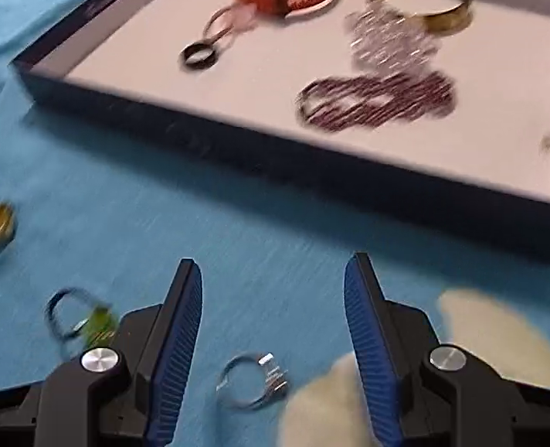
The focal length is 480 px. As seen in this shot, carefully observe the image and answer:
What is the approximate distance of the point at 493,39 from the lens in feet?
0.727

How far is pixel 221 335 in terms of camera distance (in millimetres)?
157

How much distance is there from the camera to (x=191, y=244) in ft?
0.593

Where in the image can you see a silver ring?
[253, 382]

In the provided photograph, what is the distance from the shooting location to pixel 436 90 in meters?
0.200

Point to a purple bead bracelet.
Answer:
(377, 96)

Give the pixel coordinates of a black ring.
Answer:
[201,59]

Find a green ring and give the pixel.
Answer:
[79,316]

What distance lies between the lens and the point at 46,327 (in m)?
0.168

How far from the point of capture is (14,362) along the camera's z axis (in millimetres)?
161

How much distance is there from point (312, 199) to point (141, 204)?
7.3 cm

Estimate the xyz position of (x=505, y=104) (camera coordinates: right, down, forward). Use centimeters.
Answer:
(10.5, -5.1, 19.3)

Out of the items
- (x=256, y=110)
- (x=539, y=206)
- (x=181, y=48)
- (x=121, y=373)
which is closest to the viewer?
(x=121, y=373)

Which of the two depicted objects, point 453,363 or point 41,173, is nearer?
point 453,363

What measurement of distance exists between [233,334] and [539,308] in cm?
10.2

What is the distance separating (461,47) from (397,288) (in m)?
0.142

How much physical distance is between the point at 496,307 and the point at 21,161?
236 mm

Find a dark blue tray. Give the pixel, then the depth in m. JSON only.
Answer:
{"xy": [269, 154], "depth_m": 0.175}

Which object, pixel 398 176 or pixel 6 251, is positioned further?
pixel 6 251

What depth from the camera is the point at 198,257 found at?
0.581ft

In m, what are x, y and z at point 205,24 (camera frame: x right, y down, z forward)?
(-0.044, -0.124, 0.278)

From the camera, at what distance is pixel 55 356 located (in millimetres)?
160
